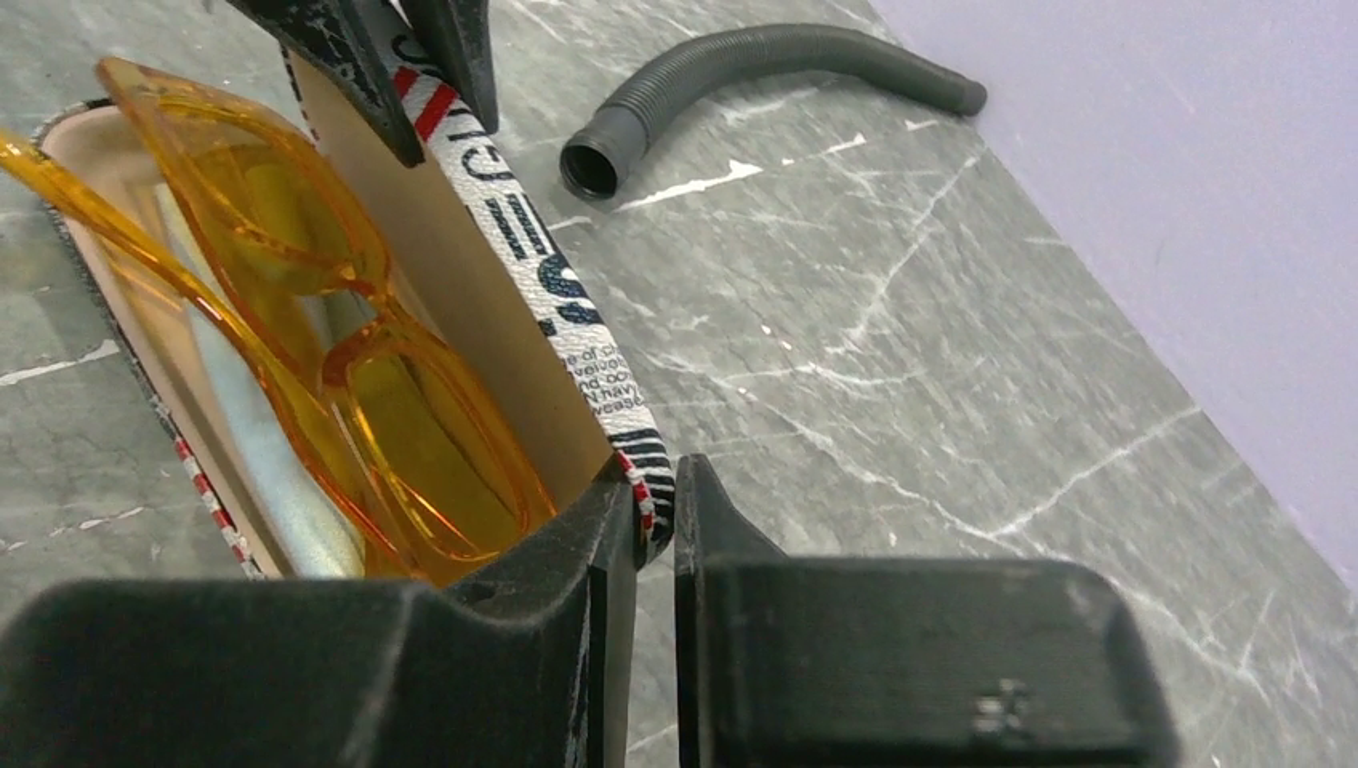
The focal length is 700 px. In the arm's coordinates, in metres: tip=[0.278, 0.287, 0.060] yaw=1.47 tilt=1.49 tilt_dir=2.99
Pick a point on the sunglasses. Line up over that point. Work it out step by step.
Sunglasses: pixel (289, 240)
Where the gripper would land: (568, 550)
Offset right in the picture ≈ -0.086 m
Offset up in the picture ≈ 0.049 m
Picture right, in the arm's axes = (cos(yaw), sin(yaw)) = (cos(1.47), sin(1.47)) = (0.101, 0.995)
Picture up, in the arm's axes = (-sin(yaw), cos(yaw)) = (-0.995, 0.101)
Move = offset right * picture right + offset up * picture up = -0.086 * (0.101, 0.995) + 0.049 * (-0.995, 0.101) = (-0.057, -0.081) m
Target = tip + move = (0.278, 0.287) + (-0.057, -0.081) = (0.221, 0.206) m
Length of the move = sqrt((-0.057)^2 + (-0.081)^2) = 0.099 m
Lined up already (within 0.02 m)? 0.099 >= 0.02, so no
